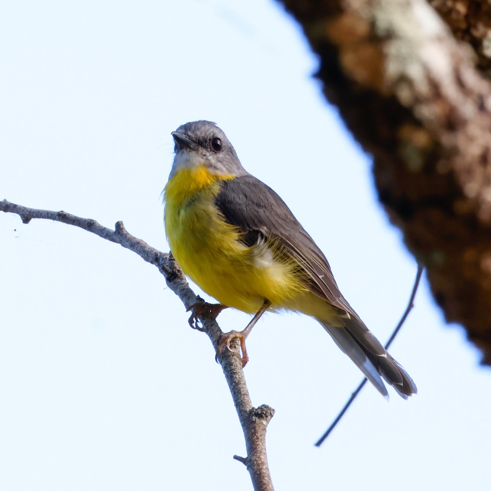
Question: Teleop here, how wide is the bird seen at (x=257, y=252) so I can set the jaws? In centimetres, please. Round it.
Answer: 5 centimetres.

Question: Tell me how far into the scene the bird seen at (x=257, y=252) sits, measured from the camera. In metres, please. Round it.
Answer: 0.33 metres.

